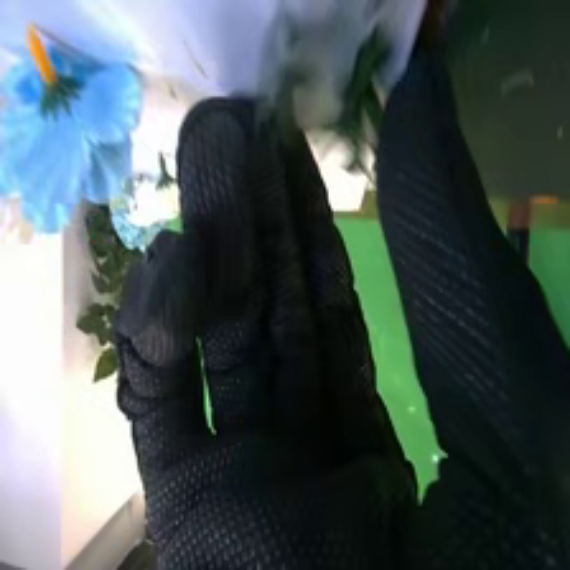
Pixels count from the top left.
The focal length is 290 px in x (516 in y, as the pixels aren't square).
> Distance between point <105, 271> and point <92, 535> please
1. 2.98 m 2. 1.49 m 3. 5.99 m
2. 1.49 m
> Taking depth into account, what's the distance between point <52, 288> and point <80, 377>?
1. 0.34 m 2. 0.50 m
2. 0.50 m
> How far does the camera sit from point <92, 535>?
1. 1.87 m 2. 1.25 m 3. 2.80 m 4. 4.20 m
3. 2.80 m
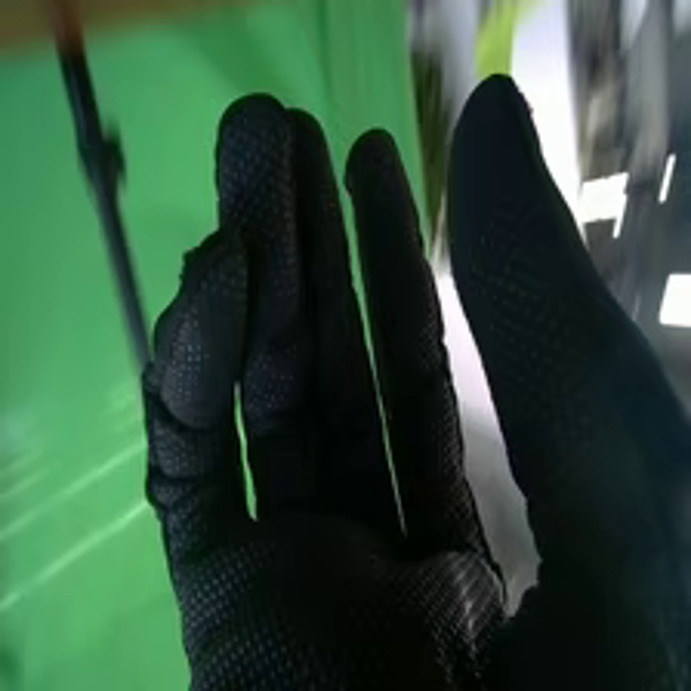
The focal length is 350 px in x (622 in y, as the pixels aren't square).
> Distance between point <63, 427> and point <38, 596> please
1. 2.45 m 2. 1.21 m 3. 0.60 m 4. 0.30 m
4. 0.30 m
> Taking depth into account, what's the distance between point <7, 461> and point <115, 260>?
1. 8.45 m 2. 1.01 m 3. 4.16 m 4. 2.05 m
2. 1.01 m
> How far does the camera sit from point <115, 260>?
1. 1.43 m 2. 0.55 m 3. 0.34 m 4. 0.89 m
3. 0.34 m
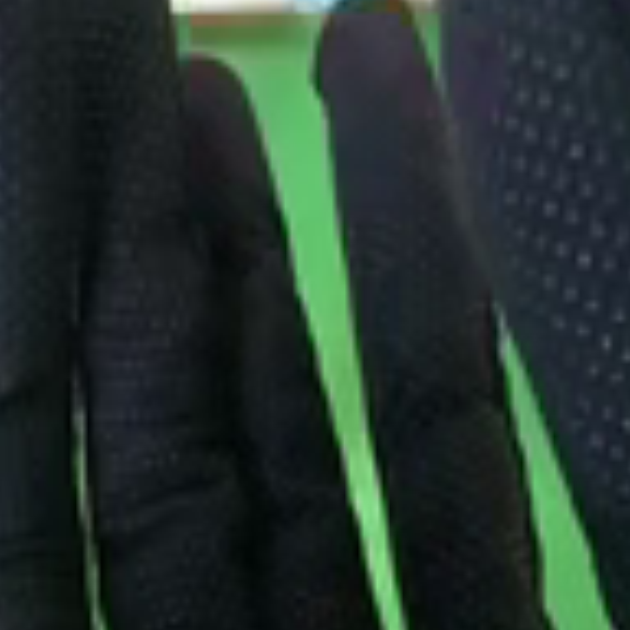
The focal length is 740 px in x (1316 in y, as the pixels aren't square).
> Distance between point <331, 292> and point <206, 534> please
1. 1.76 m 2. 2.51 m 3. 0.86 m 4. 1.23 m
4. 1.23 m
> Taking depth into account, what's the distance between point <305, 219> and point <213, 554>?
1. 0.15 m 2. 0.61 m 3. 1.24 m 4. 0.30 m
3. 1.24 m
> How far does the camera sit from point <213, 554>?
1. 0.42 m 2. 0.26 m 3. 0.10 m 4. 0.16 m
3. 0.10 m
